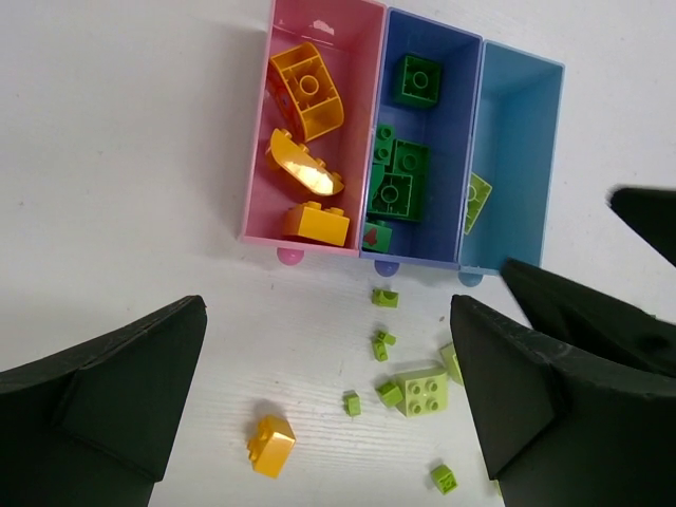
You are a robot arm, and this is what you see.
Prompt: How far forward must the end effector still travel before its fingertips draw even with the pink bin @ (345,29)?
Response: 23.5 cm

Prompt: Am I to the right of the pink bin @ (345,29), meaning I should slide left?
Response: No

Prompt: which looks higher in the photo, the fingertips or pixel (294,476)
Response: The fingertips

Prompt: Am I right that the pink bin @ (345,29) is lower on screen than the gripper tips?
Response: No

